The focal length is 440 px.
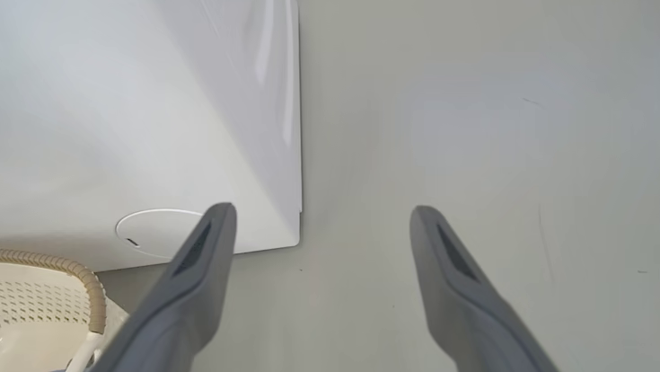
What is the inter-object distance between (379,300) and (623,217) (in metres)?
0.249

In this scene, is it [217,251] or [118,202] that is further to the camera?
[118,202]

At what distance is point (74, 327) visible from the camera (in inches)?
18.87

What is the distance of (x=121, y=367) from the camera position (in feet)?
0.253

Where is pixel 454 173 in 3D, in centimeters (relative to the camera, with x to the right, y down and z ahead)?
(14.0, -1.4, 51.2)

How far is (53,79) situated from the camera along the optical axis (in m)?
0.265

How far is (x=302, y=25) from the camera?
69.6 cm

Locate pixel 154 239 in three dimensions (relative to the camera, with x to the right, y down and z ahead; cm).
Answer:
(-17.3, 5.3, 44.6)

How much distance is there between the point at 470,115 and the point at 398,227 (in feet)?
0.565

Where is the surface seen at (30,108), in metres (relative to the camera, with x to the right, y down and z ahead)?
(-0.197, -0.051, 0.282)

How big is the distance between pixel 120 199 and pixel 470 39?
1.605ft

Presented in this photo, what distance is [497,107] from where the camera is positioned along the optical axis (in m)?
0.546

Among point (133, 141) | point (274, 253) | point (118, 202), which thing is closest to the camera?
point (133, 141)

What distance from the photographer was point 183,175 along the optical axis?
358 millimetres

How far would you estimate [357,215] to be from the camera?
0.509m

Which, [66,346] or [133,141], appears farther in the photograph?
[66,346]

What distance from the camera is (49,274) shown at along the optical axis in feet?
1.374

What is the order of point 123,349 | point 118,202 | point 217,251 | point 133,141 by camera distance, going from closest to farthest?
point 123,349, point 217,251, point 133,141, point 118,202

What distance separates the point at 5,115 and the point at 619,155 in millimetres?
557

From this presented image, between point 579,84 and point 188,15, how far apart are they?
470mm

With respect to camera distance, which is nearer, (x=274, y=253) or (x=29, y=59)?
(x=29, y=59)

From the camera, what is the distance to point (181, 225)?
423 millimetres

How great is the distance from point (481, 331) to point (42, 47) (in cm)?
27.2
